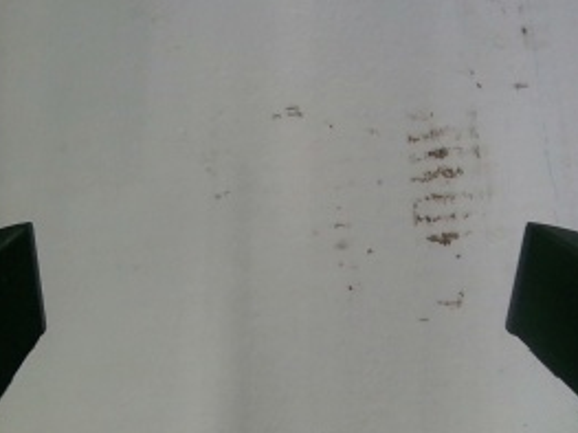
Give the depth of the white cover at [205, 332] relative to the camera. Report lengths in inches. around 9.5 in
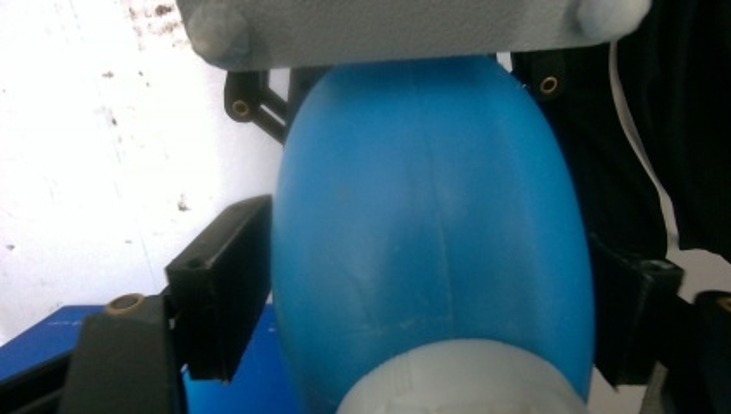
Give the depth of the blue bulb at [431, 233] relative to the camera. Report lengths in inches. around 2.4 in
